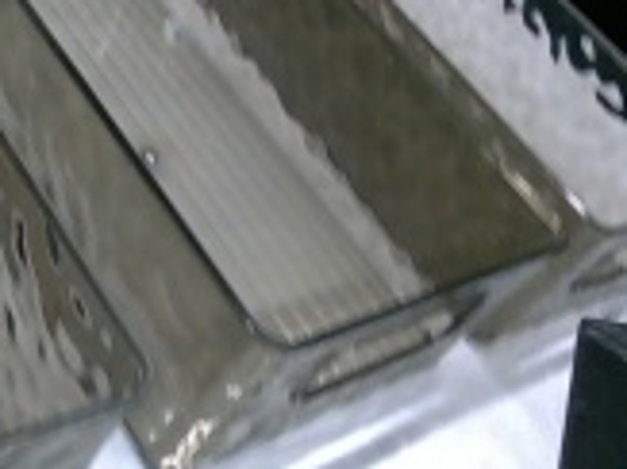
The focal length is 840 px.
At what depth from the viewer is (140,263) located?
23.1 cm

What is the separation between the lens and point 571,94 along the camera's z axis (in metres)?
0.486

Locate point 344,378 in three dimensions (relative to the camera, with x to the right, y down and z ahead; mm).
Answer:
(9, 47, 272)

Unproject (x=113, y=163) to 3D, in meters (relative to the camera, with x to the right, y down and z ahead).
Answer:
(-0.056, -0.020, 0.231)

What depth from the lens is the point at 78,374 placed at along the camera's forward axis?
19.8 centimetres

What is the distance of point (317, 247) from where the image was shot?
1.189 ft

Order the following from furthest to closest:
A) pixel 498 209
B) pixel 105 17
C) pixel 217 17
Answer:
pixel 217 17 → pixel 105 17 → pixel 498 209

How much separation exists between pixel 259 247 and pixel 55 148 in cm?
11.4

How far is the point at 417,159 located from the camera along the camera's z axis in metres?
0.360

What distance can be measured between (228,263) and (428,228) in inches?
3.50

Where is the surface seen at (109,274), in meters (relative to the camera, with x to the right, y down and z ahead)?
(-0.061, 0.012, 0.243)

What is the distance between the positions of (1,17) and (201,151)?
0.409 feet

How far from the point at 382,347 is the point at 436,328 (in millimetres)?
31

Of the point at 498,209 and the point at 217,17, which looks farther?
the point at 217,17

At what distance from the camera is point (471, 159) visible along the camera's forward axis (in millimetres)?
343

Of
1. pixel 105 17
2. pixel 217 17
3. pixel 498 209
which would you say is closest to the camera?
pixel 498 209

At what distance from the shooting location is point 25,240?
206mm

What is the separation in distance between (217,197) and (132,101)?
2.40 inches

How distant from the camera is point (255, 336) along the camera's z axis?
20.3 centimetres

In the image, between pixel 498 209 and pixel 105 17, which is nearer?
pixel 498 209

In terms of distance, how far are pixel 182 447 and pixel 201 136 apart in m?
0.174

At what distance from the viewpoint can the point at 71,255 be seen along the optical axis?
19.2 centimetres
